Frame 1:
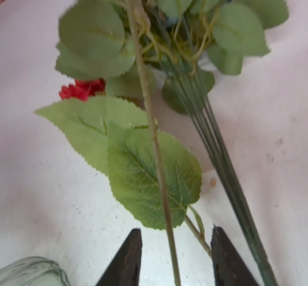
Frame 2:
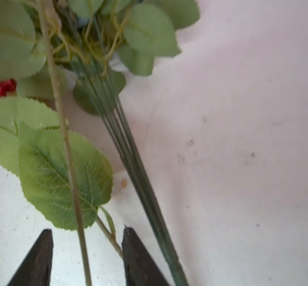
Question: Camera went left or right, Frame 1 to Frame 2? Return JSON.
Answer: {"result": "right"}

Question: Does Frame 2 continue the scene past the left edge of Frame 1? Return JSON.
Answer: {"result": "no"}

